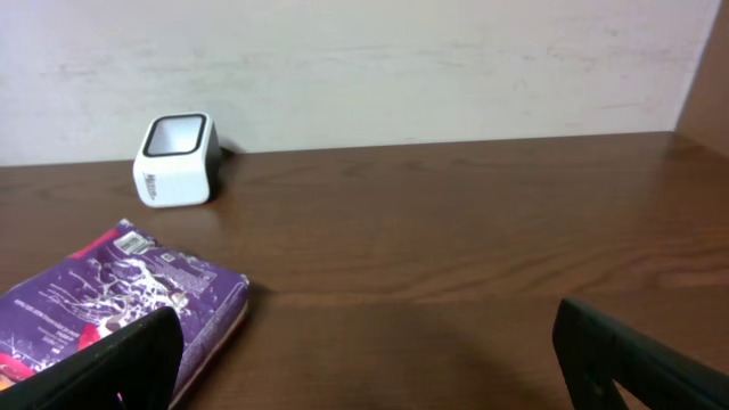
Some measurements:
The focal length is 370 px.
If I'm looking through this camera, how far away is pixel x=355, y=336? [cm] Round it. 29 cm.
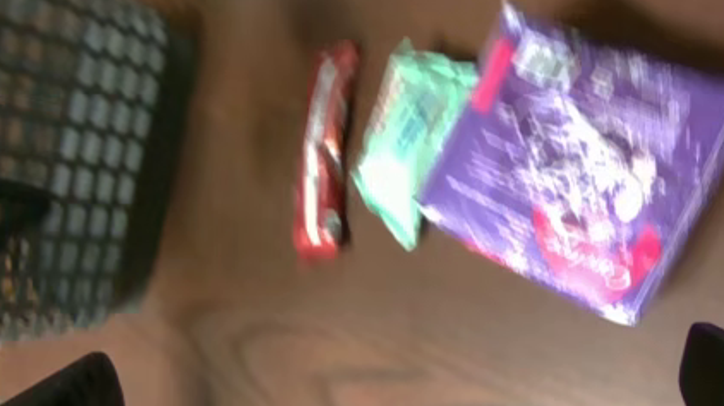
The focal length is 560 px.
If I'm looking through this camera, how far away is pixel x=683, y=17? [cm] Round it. 30 cm.
